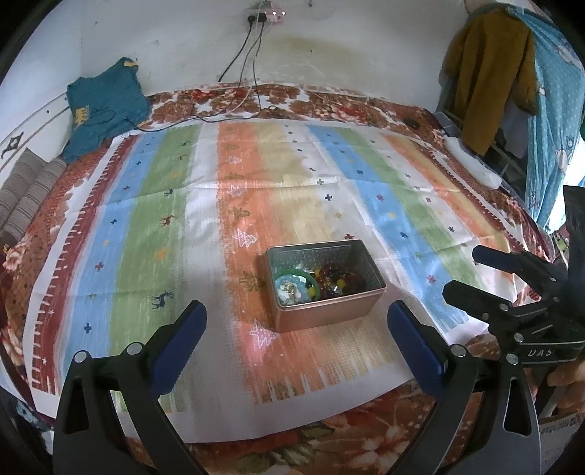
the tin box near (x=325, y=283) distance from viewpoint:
33.5 cm
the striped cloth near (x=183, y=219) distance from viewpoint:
37.1 cm
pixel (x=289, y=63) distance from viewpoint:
85.0 cm
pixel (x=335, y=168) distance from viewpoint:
56.5 cm
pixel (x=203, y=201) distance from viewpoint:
40.9 cm
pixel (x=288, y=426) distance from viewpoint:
18.4 cm
